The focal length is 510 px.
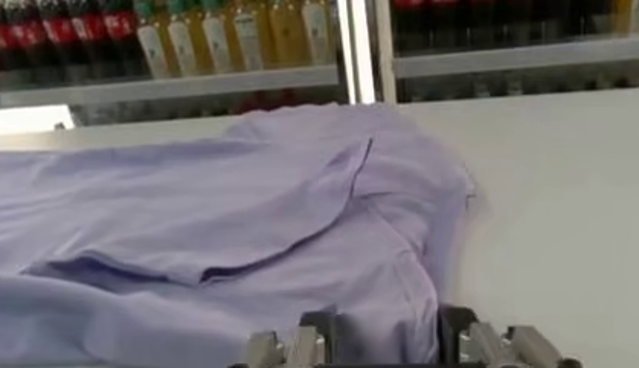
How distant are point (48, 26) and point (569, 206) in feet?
3.892

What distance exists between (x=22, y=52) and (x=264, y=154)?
1017 mm

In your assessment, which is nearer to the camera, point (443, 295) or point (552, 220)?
point (443, 295)

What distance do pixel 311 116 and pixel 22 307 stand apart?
305 mm

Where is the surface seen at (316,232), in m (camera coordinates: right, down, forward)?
(-0.001, 0.031, 0.323)

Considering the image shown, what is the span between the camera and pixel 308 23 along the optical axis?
3.427 feet

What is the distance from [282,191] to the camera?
36.8cm

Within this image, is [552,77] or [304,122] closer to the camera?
[304,122]

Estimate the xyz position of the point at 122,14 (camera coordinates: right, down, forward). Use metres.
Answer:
(-0.409, -0.354, 1.131)

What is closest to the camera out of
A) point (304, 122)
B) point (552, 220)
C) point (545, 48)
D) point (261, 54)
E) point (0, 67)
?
point (552, 220)

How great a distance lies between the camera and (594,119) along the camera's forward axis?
16.60 inches

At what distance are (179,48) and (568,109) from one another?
88.3 centimetres

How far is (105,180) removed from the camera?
451 millimetres

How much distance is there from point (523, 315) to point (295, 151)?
26.3cm

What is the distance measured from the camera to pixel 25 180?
0.485 m

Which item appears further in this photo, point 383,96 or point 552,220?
point 383,96

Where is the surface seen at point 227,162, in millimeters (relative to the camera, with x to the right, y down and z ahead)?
(-78, -18, 453)

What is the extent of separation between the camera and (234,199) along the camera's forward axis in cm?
38.3

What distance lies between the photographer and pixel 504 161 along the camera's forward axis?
379mm

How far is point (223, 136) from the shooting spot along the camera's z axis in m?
0.511

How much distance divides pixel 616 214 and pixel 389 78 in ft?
2.520

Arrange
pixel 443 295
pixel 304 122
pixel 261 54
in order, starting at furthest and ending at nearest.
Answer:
pixel 261 54 > pixel 304 122 > pixel 443 295

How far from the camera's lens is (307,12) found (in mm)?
1038
